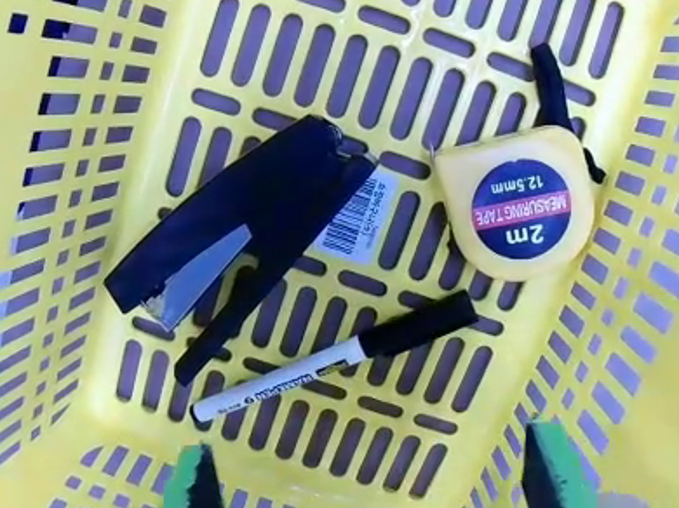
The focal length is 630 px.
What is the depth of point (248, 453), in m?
0.296
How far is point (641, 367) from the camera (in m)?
0.188
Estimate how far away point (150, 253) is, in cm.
24.1
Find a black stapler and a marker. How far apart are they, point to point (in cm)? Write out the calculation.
Black stapler: at (270, 204), depth ~ 23.3 cm
Marker: at (453, 314), depth ~ 25.7 cm
Offset in the image plane ~ 8.5 cm
Depth offset = 25.7 - 23.3 = 2.4 cm
Total distance = sqrt(offset in the image plane**2 + depth offset**2) = sqrt(8.5**2 + 2.4**2) = 8.8 cm
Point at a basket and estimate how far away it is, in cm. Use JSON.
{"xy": [35, 35], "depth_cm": 15.9}
